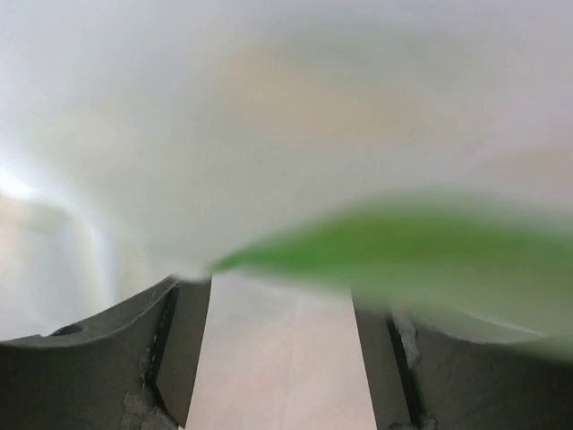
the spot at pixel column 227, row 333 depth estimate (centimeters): 24.7
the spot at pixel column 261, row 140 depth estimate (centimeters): 22.6
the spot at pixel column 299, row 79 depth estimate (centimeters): 22.1
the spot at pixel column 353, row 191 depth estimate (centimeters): 23.8
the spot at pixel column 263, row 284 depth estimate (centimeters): 24.3
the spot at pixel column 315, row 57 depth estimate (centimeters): 22.0
